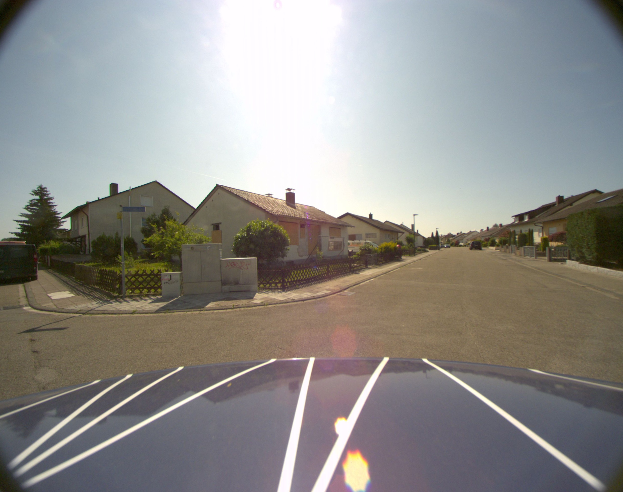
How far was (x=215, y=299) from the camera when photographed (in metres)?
6.73

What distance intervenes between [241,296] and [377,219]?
41820 millimetres

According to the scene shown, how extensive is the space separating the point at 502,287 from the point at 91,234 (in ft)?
112

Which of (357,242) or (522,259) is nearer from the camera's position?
(522,259)

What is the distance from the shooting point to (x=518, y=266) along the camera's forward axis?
1482 centimetres

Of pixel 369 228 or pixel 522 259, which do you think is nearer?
pixel 522 259

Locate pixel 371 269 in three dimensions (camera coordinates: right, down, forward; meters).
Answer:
(3.88, 1.37, 14.53)

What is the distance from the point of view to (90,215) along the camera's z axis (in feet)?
76.2

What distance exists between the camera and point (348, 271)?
12.0 m

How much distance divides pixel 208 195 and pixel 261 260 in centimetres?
835

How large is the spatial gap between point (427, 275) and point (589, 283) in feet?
18.3

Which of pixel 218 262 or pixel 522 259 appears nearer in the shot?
pixel 218 262

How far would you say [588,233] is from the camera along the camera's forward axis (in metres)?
10.5

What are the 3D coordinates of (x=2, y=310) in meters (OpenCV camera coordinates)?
(-9.09, 1.80, 6.41)

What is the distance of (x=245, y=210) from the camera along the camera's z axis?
568 inches

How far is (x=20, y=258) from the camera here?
35.8ft

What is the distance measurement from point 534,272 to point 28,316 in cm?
2102

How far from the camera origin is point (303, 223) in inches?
661

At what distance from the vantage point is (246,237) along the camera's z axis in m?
10.3

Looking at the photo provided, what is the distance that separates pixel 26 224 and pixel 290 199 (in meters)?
51.9

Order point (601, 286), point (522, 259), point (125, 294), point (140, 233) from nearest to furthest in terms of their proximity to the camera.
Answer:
point (125, 294)
point (601, 286)
point (522, 259)
point (140, 233)

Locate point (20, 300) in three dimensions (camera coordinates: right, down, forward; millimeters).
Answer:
(-10348, 1843, 7751)

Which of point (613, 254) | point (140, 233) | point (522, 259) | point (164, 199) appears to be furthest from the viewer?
point (164, 199)
